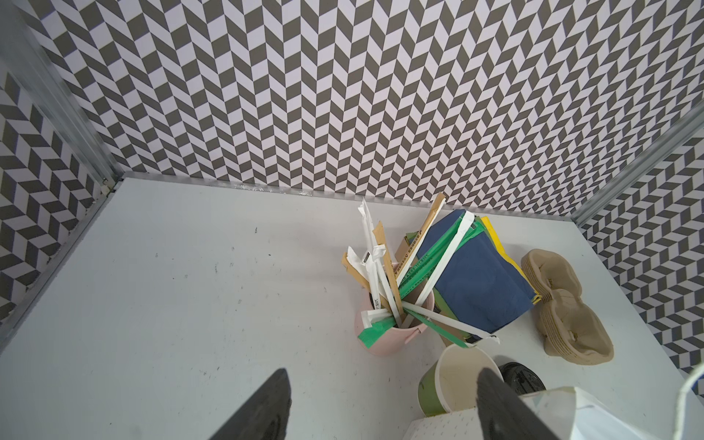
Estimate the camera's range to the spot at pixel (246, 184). Estimated at 53.1 cm.
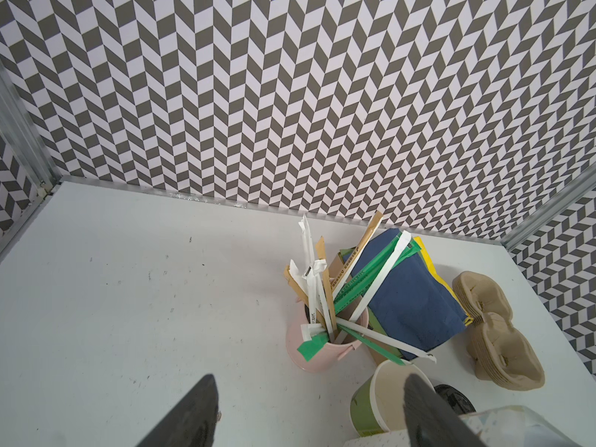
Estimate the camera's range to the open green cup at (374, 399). Estimated at 29.8 cm.
